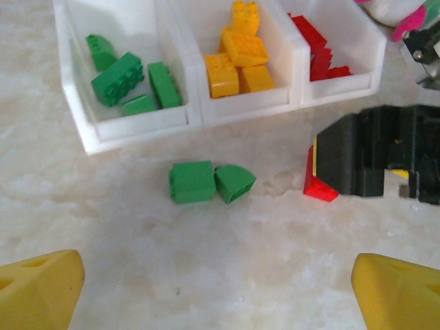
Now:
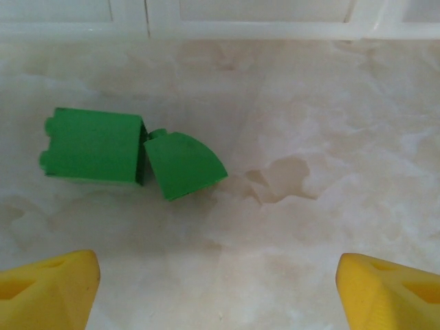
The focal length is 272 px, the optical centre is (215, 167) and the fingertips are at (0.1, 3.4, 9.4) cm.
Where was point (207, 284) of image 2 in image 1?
[260, 244]
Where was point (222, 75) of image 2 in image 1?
[236, 139]
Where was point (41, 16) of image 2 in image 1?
[156, 127]
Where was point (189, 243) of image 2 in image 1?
[244, 224]
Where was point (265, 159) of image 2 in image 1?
[269, 175]
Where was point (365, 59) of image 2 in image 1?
[304, 117]
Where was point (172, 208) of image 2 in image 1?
[230, 208]
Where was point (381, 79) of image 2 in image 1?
[315, 125]
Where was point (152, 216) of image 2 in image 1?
[221, 213]
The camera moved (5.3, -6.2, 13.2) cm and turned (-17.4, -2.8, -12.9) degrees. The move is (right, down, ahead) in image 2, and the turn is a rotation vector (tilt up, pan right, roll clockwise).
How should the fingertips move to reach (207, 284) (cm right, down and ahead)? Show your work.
In image 1: (260, 244)
Lens distortion: small
Without the rotation = (260, 244) rotated by (17.4, 2.8, 12.9) degrees = (263, 170)
Disparity in y = 170 - 284 = -114 px
Pixels from centre = 170 - 167 = 3 px
Depth = (focal length · move down - pixels from centre · move ahead) / disparity = (272 · (-6.2) - 3 · 13.2) / (-114) = (-1686.4 - 39.6) / (-114) = -1726 / (-114) = 15.1 cm
Right of the camera = (x - centre x) · depth / focal length = (207 - 215) · 15.1 / 272 = -0.4 cm
Down from the camera = (y - centre y) · depth / focal length = (284 - 167) · 15.1 / 272 = 6.5 cm
Offset = (right, down, depth) - fingertips = (-0.4, 6.5, 15.1) - (0.1, 3.4, 9.4) = (-0.5, 3.1, 5.7) cm
Is that point where the fingertips would close? no
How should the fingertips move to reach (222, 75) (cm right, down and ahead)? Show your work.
In image 1: (236, 139)
Lens distortion: small
Without the rotation = (236, 139) rotated by (17.4, 2.8, 12.9) degrees = (268, 58)
Disparity in x = 268 - 222 = 46 px
Pixels from centre = 268 - 215 = 53 px
Depth = (focal length · move right - pixels from centre · move ahead) / disparity = (272 · 5.3 - 53 · 13.2) / 46 = (1441.6 - 699.6) / 46 = 742 / 46 = 16.1 cm
Right of the camera = (x - centre x) · depth / focal length = (222 - 215) · 16.1 / 272 = 0.4 cm
Down from the camera = (y - centre y) · depth / focal length = (75 - 167) · 16.1 / 272 = -5.4 cm
Offset = (right, down, depth) - fingertips = (0.4, -5.4, 16.1) - (0.1, 3.4, 9.4) = (0.3, -8.8, 6.7) cm
Is that point where the fingertips would close? no
